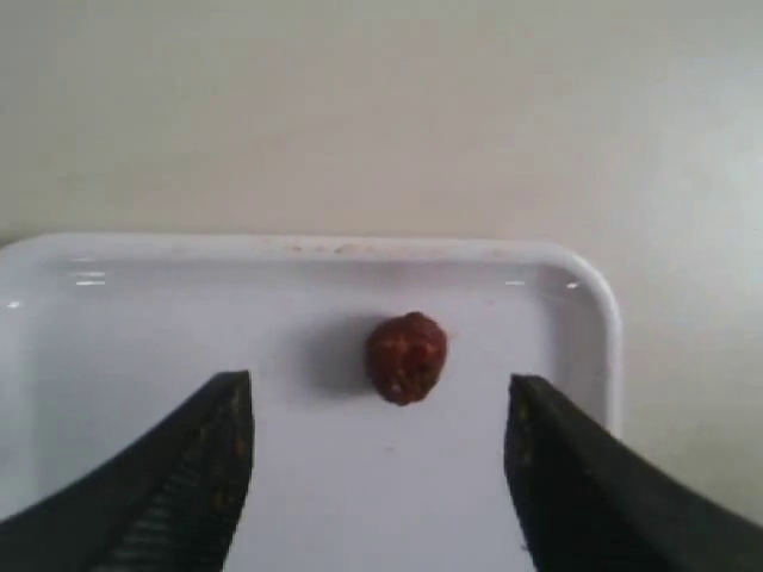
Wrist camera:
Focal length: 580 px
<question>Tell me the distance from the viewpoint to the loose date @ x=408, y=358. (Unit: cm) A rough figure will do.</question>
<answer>16 centimetres</answer>
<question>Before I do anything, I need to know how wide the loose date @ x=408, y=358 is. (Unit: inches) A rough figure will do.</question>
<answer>1 inch</answer>
